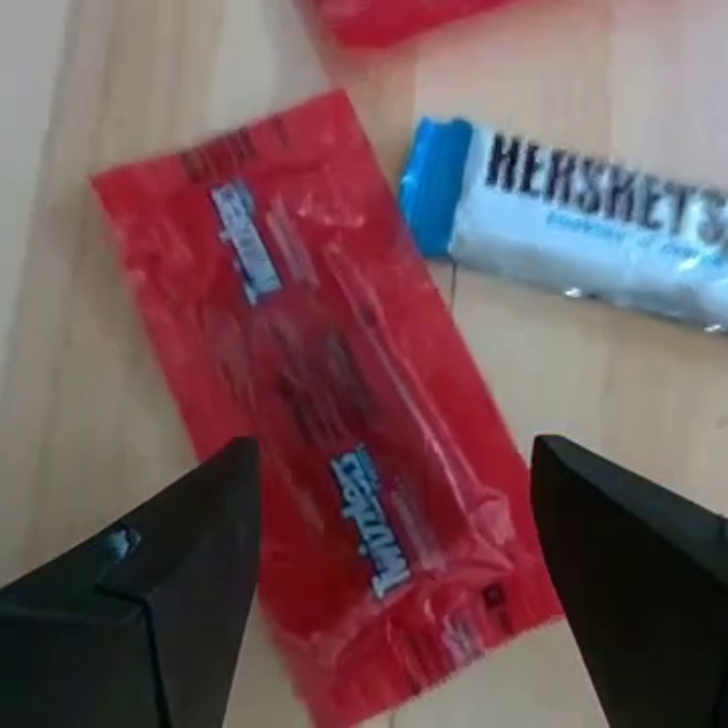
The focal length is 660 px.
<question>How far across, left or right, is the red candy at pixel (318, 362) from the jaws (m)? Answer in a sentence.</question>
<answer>The TCP must translate sideways to align with the red candy at pixel (318, 362), by 0.017 m left.</answer>
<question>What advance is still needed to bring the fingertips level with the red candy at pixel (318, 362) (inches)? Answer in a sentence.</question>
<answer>Counting only the direction the gripper points, the red candy at pixel (318, 362) is ahead of the jaw tips by 0.7 in.</answer>
